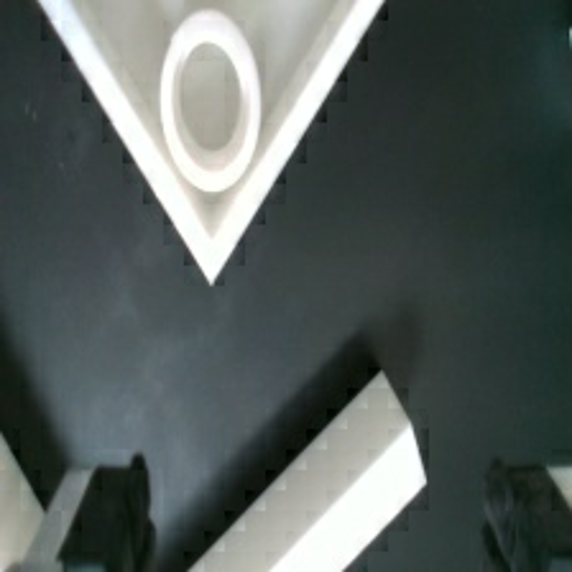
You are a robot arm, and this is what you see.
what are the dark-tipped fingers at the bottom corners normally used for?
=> They're used for gripping and holding objects.
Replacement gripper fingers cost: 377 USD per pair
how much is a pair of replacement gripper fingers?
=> A pair costs 377 USD.
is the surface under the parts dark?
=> Yes, the surface is dark.
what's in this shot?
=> A wrist-camera view of a dark surface with a white raised-edge part holding a ring at the top, a white bar lower down, and dark gripper fingertips at the bottom corners.
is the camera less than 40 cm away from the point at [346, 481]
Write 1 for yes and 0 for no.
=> 1
